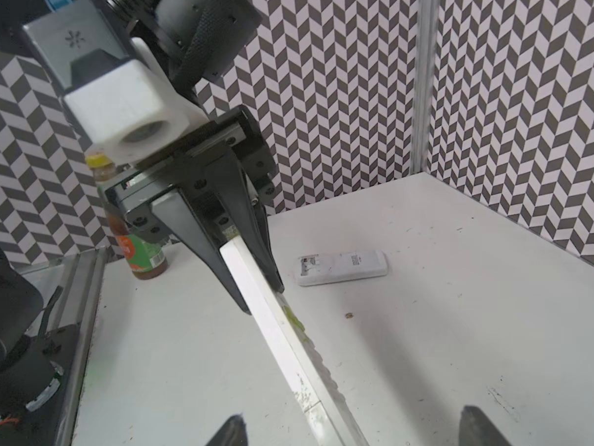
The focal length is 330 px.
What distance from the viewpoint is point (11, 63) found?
0.560 meters

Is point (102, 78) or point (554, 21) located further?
point (554, 21)

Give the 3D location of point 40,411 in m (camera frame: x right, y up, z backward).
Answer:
(-0.278, -0.195, -0.392)

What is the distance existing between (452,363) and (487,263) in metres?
0.214

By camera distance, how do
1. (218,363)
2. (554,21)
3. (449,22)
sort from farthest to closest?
(449,22)
(554,21)
(218,363)

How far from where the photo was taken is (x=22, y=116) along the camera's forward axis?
59.2 centimetres

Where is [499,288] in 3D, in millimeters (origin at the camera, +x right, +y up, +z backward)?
(302, -91, -447)

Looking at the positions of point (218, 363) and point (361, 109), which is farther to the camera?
point (361, 109)

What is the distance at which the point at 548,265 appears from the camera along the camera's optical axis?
0.474 meters

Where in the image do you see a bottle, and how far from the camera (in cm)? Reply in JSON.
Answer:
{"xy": [143, 257], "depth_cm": 56.9}

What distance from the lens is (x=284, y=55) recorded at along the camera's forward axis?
660mm

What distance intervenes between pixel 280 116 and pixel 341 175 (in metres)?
0.204

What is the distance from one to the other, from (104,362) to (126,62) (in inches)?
17.06

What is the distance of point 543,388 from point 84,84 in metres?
0.438

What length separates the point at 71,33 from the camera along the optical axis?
12.5 centimetres

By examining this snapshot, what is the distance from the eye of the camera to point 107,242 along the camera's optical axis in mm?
699

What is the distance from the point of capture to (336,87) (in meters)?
0.717

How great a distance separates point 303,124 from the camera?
0.729 meters
